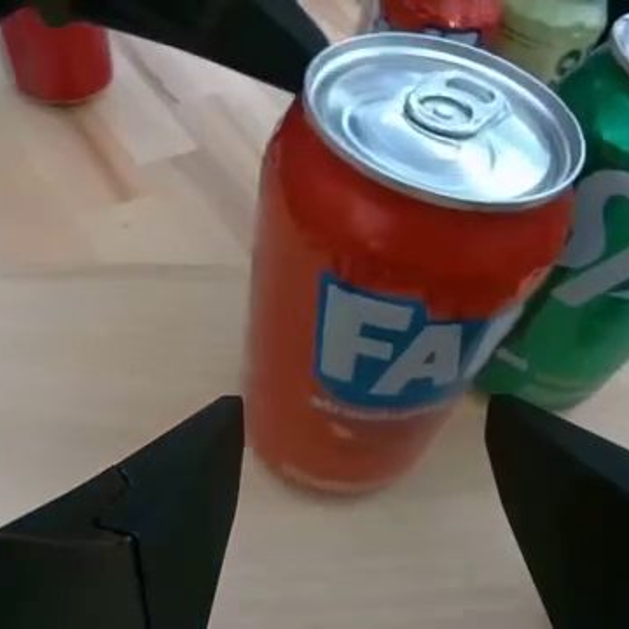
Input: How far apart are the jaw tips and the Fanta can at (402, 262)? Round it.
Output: 3 cm.
